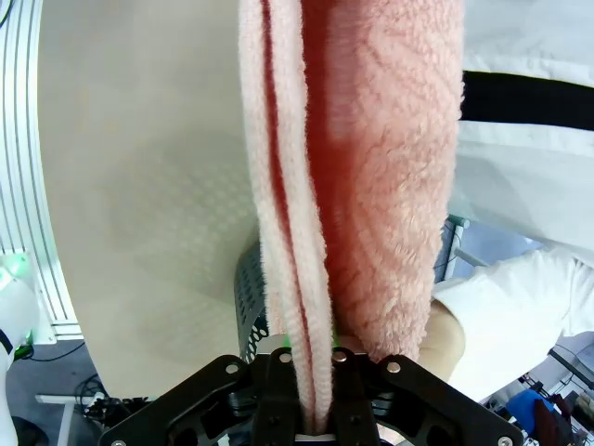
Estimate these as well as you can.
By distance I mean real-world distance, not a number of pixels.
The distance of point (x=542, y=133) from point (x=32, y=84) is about 840 mm.
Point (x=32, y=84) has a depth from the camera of 455 mm.
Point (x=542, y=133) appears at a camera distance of 322 mm.
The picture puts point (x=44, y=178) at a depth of 416 mm.
